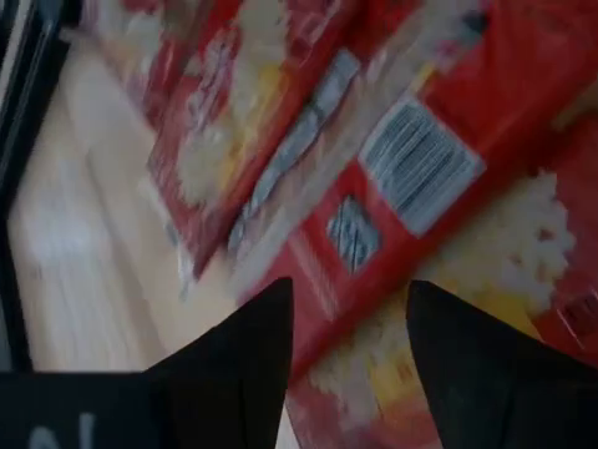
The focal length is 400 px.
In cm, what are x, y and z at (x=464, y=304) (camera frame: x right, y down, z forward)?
(3.5, 1.7, 8.4)

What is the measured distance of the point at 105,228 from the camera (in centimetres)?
34.7

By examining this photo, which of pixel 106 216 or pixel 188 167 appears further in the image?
pixel 106 216

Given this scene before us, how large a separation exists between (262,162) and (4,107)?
47.3 centimetres

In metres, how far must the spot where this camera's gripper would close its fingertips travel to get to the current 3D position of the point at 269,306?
0.032

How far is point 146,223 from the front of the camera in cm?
30.1

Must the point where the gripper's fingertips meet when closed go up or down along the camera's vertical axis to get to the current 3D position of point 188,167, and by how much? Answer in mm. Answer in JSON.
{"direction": "up", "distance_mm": 53}

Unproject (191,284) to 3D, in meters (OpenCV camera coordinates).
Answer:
(-0.069, 0.039, 0.263)

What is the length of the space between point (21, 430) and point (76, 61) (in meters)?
0.447

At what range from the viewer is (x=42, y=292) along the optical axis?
44.9cm

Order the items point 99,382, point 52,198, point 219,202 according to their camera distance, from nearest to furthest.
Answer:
point 99,382, point 219,202, point 52,198

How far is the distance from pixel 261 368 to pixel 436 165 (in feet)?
0.297

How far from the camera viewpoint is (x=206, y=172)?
0.227 metres

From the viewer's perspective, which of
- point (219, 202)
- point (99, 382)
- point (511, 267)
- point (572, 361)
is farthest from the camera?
point (219, 202)

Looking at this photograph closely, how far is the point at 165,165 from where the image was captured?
0.255 metres

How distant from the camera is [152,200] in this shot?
29.0 cm

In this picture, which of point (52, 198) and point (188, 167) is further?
point (52, 198)

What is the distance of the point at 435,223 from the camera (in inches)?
5.19

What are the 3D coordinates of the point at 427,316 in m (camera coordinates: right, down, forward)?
(0.028, 0.020, 0.086)

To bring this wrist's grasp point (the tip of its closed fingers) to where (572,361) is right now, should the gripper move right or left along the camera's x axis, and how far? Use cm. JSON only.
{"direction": "right", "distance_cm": 2.7}

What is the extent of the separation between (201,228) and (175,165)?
4.4 cm

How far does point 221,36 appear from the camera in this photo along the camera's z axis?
0.211 m

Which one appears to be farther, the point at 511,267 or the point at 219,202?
the point at 219,202

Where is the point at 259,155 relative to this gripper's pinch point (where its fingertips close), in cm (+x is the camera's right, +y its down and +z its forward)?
(-3.5, -5.4, 9.2)

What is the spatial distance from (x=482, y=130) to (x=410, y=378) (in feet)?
0.306

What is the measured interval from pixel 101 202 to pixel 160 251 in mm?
104

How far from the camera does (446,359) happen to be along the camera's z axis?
78 mm
